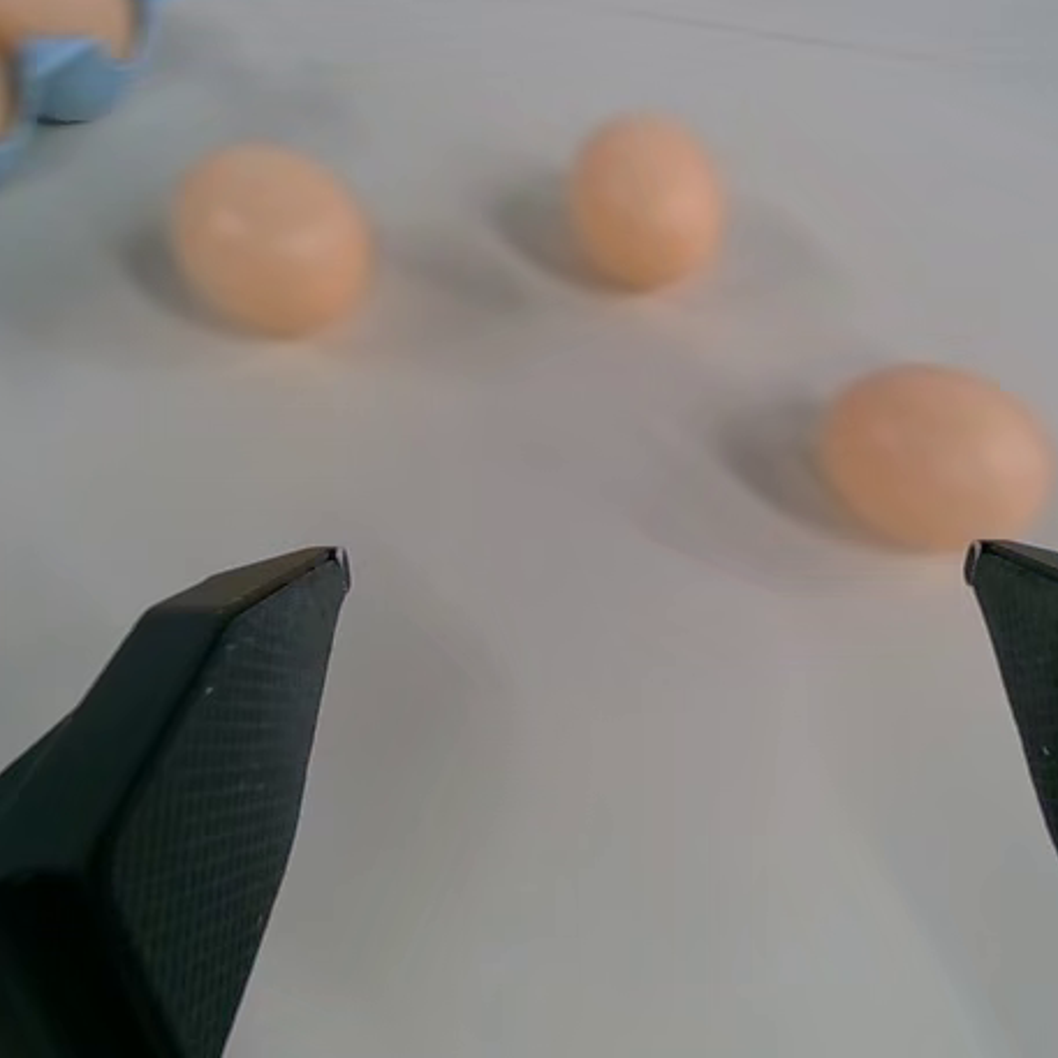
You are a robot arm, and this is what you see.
Query: What's the depth to the egg at [647, 211]?
Result: 23.2 centimeters
Query: need width of the egg at [647, 211]
Result: 4.1 centimeters
